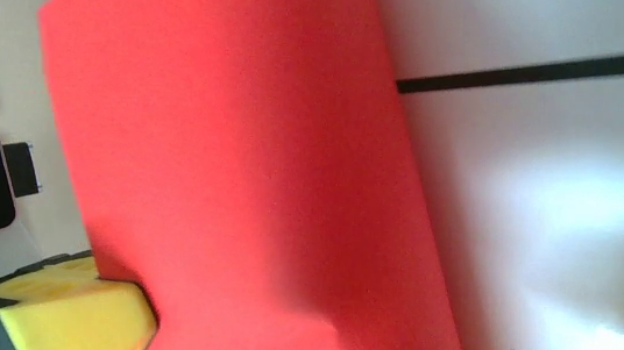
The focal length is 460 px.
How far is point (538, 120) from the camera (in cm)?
10.1
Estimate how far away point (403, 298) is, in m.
0.117
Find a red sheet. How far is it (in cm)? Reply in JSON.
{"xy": [220, 73], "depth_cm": 10.7}
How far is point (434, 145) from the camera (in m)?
0.127
